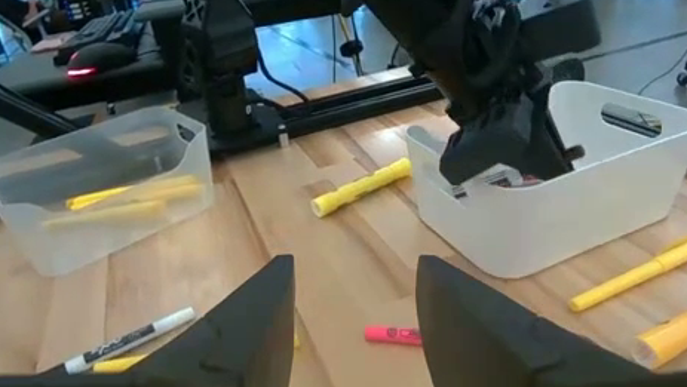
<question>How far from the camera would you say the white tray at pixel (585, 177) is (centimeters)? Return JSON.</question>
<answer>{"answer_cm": 32.3}</answer>
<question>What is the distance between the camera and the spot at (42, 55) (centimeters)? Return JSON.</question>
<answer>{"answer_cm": 98.3}</answer>
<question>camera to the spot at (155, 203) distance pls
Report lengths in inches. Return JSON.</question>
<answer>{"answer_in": 17.7}</answer>
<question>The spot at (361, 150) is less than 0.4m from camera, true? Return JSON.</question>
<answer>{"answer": false}</answer>
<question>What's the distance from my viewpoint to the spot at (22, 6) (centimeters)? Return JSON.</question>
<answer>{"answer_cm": 350.8}</answer>
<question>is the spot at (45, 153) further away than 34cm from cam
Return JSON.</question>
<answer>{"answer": true}</answer>
